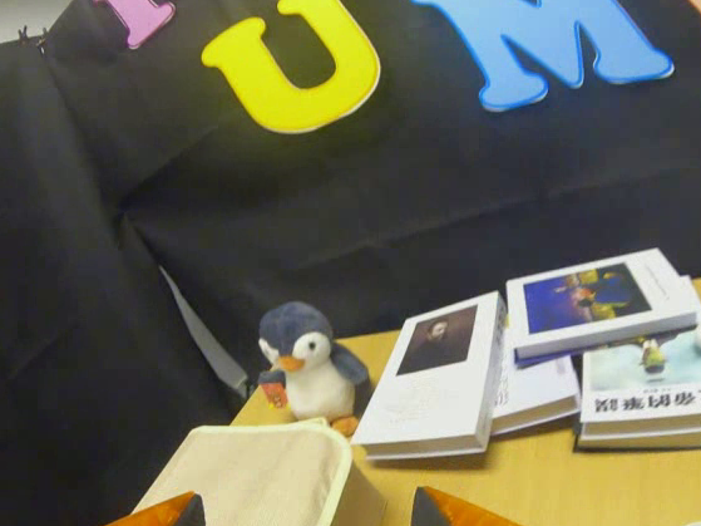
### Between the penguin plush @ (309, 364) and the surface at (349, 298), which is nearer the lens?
The penguin plush @ (309, 364).

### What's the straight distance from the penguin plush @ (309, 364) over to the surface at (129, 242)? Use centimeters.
75.5 cm.

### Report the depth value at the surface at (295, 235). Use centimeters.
83.7 cm.

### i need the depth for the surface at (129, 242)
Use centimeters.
100.8 cm.

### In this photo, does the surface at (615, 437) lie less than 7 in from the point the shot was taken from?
No.

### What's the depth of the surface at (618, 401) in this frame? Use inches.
12.6 in.

